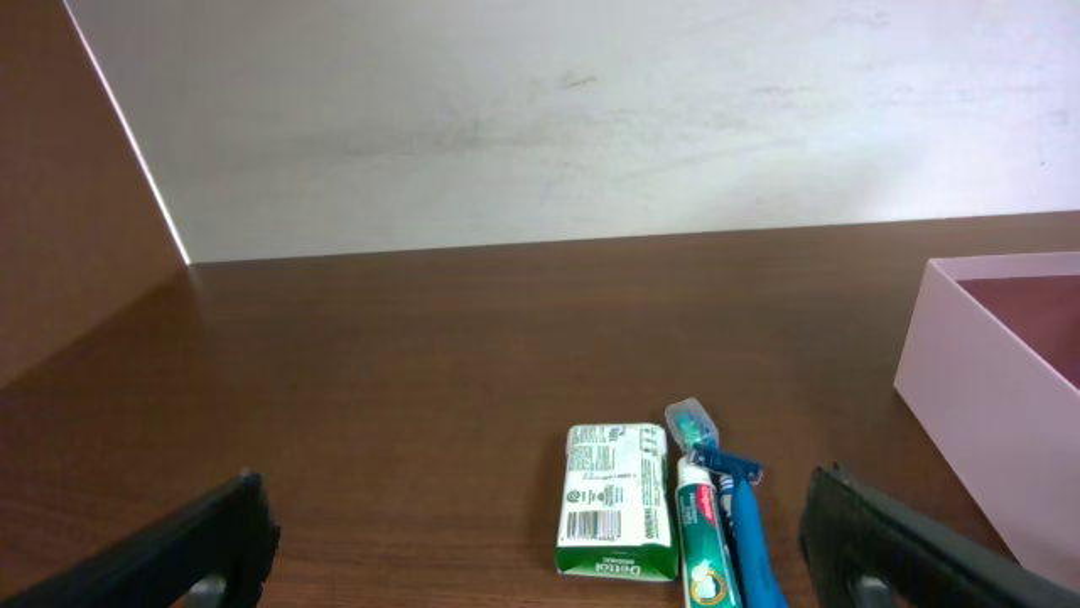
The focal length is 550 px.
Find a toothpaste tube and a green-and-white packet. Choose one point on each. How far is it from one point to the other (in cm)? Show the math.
Toothpaste tube: at (706, 544), depth ≈ 25.3 cm
Green-and-white packet: at (616, 504), depth ≈ 26.4 cm
Gap across the image ≈ 4.3 cm
Depth gap = 26.4 − 25.3 = 1.1 cm
Distance = √(gap across the image² + depth gap²) = √(4.3² + 1.1²) = 4.4 cm
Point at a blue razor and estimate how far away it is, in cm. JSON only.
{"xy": [745, 524], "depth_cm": 25.9}
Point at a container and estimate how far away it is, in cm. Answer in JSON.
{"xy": [996, 380], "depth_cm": 25.7}
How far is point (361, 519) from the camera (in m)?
0.314
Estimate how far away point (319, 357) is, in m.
0.471
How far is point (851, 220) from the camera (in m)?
0.584
